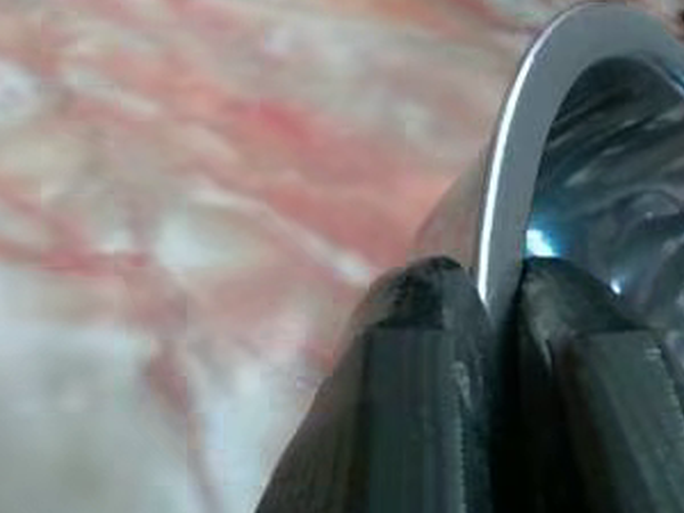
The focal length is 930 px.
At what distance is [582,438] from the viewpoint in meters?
0.07

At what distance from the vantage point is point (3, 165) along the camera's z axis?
0.27m

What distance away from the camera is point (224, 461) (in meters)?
0.23

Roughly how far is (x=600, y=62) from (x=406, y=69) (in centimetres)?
31.2

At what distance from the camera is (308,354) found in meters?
0.27

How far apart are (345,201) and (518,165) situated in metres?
0.24

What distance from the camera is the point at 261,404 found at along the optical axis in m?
0.25

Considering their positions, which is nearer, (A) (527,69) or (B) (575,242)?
(A) (527,69)

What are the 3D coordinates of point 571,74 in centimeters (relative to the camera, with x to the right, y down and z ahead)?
(3.2, -2.5, 12.7)

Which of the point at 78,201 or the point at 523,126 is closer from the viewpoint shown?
the point at 523,126

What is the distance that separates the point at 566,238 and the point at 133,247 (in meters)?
0.14

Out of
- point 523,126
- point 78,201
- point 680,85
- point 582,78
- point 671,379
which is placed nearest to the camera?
point 671,379

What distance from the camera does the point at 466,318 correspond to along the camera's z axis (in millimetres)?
81

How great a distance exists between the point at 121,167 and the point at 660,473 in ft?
0.83

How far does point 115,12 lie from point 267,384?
178 mm

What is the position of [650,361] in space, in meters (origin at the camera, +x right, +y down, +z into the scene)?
(0.024, 0.008, 0.070)

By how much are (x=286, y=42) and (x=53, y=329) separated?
0.693 ft

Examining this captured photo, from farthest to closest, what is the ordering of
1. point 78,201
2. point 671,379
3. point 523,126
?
point 78,201 → point 523,126 → point 671,379

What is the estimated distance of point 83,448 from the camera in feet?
0.71

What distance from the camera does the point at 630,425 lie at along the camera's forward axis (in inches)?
2.54

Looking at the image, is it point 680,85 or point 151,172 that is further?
point 151,172

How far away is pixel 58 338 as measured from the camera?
0.774ft

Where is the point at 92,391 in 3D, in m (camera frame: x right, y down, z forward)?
(-0.060, 0.033, 0.229)
